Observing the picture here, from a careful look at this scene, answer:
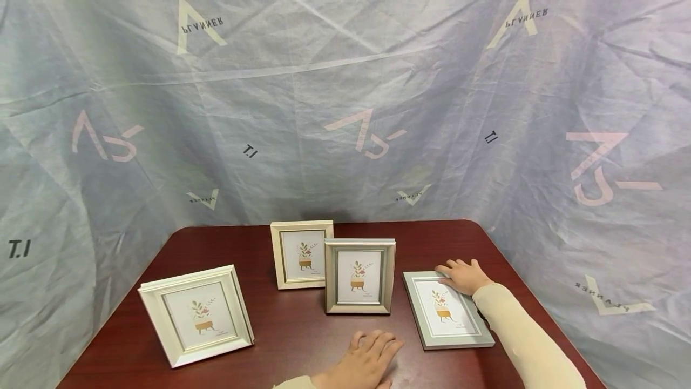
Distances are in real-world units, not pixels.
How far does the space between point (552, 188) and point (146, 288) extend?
822mm

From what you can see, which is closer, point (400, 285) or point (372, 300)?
point (372, 300)

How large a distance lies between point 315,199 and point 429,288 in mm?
399

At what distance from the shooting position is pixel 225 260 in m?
0.737

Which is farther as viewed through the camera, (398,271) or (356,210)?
(356,210)

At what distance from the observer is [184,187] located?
753mm

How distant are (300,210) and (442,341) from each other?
511mm

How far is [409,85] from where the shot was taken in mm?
534

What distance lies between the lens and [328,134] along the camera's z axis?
59.8 centimetres

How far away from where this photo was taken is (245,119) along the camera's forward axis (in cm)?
57.7

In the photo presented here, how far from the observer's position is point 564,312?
1.879 ft

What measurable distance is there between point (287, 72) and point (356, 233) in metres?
0.554

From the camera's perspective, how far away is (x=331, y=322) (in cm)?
57.3

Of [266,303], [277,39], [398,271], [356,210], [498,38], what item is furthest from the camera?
[356,210]

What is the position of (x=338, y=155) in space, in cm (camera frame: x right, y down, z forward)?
(-1.6, -10.9, 63.9)

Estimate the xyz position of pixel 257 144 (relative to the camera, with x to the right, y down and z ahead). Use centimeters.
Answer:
(-21.2, -13.5, 62.2)

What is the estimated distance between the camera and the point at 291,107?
0.547 meters

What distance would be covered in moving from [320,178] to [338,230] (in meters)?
0.249

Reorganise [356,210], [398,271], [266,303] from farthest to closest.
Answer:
[356,210]
[398,271]
[266,303]

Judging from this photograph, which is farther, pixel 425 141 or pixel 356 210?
pixel 356 210

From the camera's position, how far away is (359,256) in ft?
1.809

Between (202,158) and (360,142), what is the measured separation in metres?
0.413

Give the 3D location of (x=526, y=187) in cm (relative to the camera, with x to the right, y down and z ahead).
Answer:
(46.9, -2.0, 66.1)
